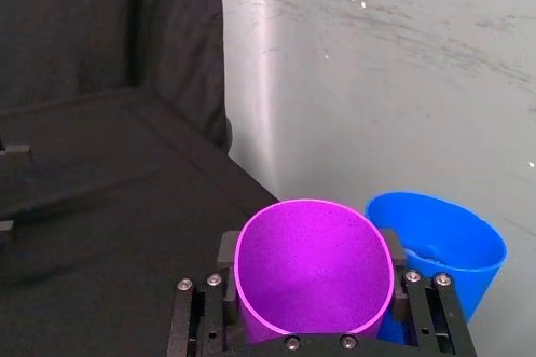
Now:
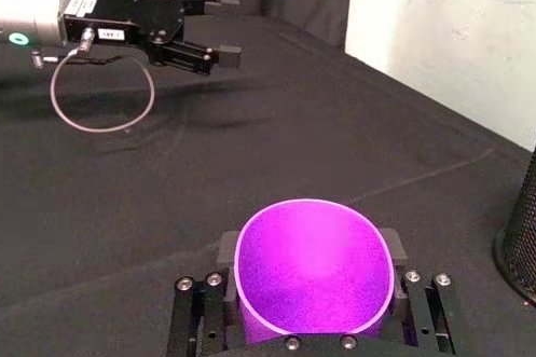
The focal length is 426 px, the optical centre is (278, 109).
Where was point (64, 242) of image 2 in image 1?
out of view
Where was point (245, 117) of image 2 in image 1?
[60, 261]
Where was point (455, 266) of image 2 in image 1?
out of view
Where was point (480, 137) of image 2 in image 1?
hidden
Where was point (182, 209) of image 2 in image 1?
out of view
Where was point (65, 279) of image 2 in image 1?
out of view
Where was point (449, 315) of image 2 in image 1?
on the gripper
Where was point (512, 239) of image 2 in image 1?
out of view
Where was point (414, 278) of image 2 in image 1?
on the gripper
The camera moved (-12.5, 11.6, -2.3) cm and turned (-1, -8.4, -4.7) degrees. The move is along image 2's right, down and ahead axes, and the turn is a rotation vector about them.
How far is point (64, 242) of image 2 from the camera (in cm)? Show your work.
In image 1: out of view, so can't triangulate
Depth by eye ~ 28.1 cm
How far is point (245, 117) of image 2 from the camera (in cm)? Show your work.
In image 1: (60, 261)
Lens distortion: small
Corrected for the turn = (60, 261) rotated by (1, 8.4, 4.7) degrees = (124, 229)
Shift in x = 124 - 245 = -121 px
Pixels from centre = 124 - 278 = -154 px
Depth = (focal length * move right - pixels from centre * move ahead) / shift = (426 * (-12.5) - (-154) * (-2.3)) / (-121) = (-5325 - 354.2) / (-121) = -5679.2 / (-121) = 46.9 cm
